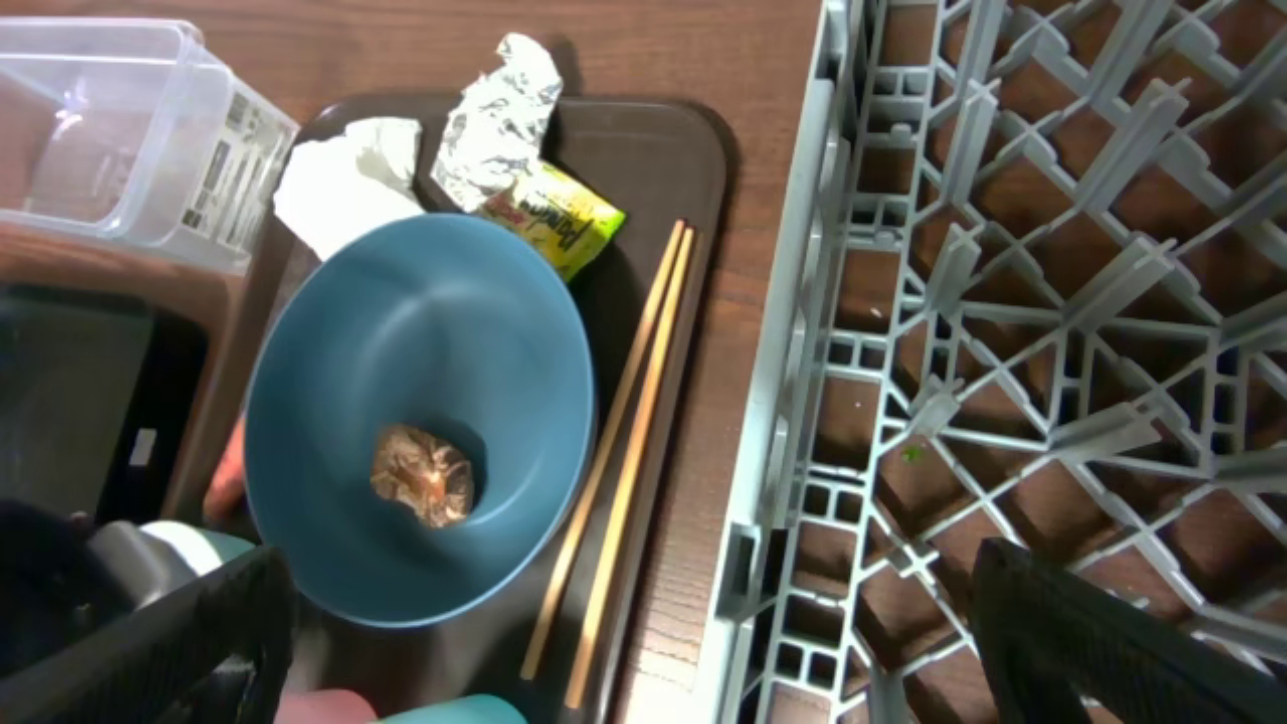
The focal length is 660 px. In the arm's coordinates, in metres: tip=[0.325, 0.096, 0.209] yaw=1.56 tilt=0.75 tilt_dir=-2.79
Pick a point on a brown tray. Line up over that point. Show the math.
Brown tray: at (640, 147)
Where the gripper would land: (773, 560)
Error right in the picture ≈ -0.069 m
Error up in the picture ≈ 0.216 m
Picture right, in the arm's axes = (cos(yaw), sin(yaw)) = (cos(1.56), sin(1.56)) = (0.011, 1.000)
Picture up, in the arm's axes = (-sin(yaw), cos(yaw)) = (-1.000, 0.011)
Move = error right * picture right + error up * picture up = -0.069 * (0.011, 1.000) + 0.216 * (-1.000, 0.011) = (-0.217, -0.067) m
Target = tip + move = (0.325, 0.096) + (-0.217, -0.067) = (0.108, 0.029) m
Length of the move = sqrt((-0.217)^2 + (-0.067)^2) = 0.227 m
Lined up before moving (within 0.02 m)? 0.227 >= 0.02, so no
